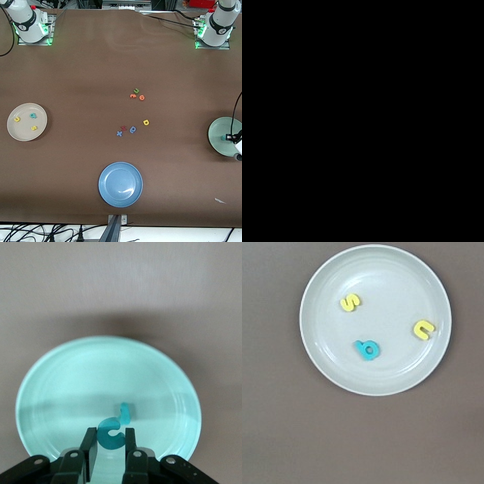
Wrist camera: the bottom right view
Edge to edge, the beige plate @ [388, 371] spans 7.8 in.
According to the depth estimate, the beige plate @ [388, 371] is 22.0 in from the camera.
